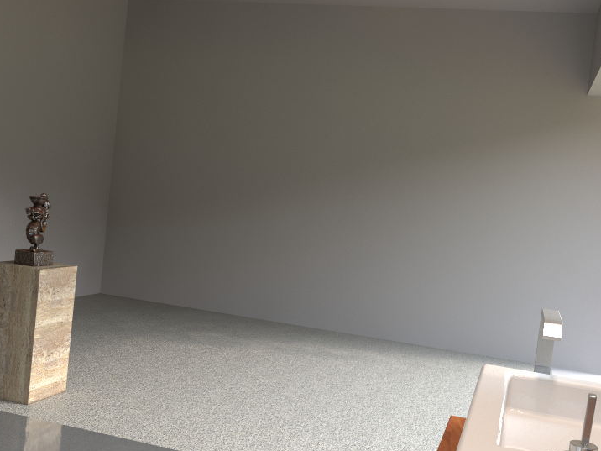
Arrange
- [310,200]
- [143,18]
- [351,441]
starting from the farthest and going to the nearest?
[143,18] → [310,200] → [351,441]

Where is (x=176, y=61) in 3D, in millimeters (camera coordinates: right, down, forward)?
(-1223, -1616, 7379)

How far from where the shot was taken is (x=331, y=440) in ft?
12.3

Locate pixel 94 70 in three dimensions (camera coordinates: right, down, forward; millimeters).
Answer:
(-1961, -1476, 7104)

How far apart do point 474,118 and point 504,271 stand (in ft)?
4.47

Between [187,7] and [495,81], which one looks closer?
[495,81]

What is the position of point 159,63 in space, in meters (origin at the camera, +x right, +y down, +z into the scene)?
(-1.40, -1.61, 7.43)

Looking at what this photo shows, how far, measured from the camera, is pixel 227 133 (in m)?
7.22

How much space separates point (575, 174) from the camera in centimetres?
631

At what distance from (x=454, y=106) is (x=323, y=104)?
3.93ft

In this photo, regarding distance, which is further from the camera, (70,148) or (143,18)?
(143,18)

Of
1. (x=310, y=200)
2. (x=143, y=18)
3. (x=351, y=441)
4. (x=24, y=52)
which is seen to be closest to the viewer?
(x=351, y=441)

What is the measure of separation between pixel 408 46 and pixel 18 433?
15.7ft

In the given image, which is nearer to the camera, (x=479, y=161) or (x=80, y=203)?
(x=479, y=161)

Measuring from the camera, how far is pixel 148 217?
748cm

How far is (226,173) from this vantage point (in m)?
7.23

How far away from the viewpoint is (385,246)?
267 inches

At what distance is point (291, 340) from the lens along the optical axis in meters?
6.24

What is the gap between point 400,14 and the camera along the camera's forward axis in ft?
22.1

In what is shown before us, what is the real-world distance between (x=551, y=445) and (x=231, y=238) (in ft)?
19.3

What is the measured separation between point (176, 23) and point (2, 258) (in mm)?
2861

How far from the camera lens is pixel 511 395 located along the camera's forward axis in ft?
5.57

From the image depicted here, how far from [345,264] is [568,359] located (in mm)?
2102
